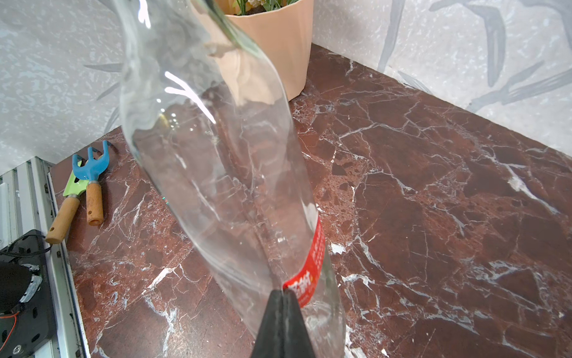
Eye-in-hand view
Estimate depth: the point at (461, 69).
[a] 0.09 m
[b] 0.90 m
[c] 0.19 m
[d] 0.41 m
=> [d] 0.41 m
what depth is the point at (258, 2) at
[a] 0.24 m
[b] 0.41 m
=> [b] 0.41 m
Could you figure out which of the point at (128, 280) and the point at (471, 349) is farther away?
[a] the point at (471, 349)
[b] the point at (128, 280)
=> [b] the point at (128, 280)
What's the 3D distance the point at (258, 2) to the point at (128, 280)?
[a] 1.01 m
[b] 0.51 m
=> [b] 0.51 m
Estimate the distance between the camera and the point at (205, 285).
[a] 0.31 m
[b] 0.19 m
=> [a] 0.31 m
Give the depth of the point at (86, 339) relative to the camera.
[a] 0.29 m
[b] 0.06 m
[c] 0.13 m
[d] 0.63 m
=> [a] 0.29 m
